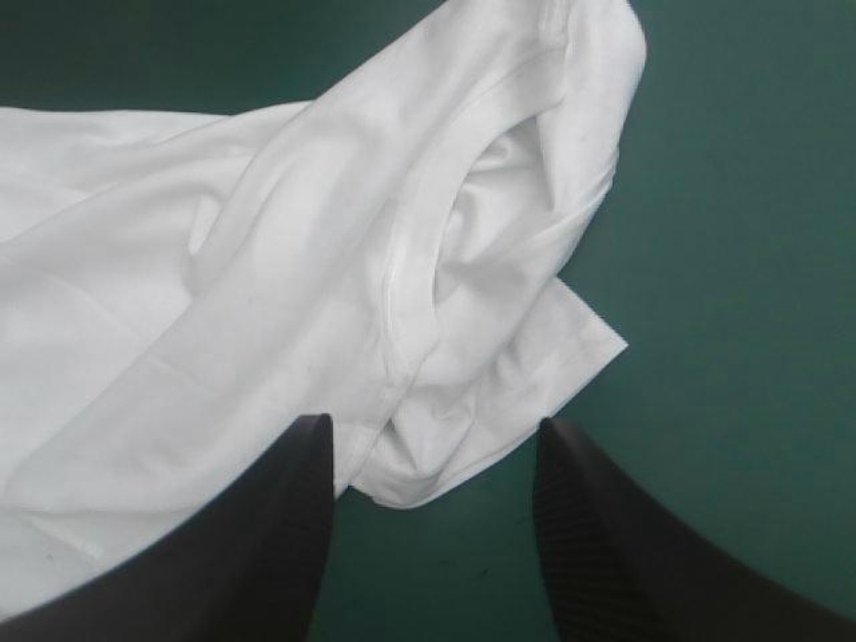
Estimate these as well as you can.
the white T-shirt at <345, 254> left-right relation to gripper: left
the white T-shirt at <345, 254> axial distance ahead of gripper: 21.0 cm
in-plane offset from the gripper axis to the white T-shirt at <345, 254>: left 4.2 cm, down 2.6 cm
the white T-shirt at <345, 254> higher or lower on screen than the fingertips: higher
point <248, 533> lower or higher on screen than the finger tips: lower
